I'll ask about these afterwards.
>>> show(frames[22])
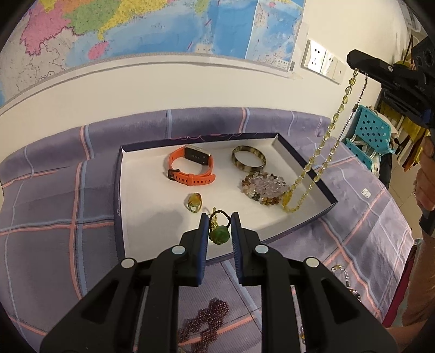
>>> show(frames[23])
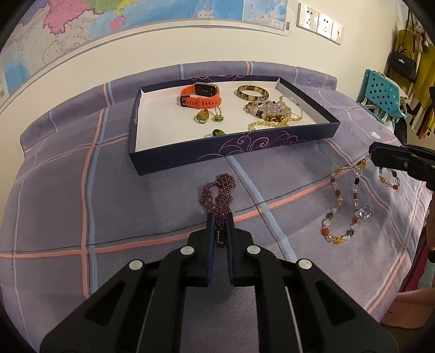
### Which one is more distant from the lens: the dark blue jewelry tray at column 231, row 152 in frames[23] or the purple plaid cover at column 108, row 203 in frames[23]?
I think the dark blue jewelry tray.

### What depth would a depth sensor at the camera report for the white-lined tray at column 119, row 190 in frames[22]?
It's 0.179 m away.

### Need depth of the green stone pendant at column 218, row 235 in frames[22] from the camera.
Around 0.123 m.

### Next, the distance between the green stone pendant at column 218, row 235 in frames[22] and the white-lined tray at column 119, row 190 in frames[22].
They're about 0.137 m apart.

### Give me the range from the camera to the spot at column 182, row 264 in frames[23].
About 0.070 m.

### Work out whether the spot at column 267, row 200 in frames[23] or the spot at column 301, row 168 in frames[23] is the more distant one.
The spot at column 301, row 168 in frames[23] is more distant.

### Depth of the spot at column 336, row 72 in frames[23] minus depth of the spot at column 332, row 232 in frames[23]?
Around 0.324 m deeper.

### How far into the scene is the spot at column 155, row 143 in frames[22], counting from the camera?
Maybe 0.242 m.

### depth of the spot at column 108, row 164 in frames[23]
About 0.169 m.

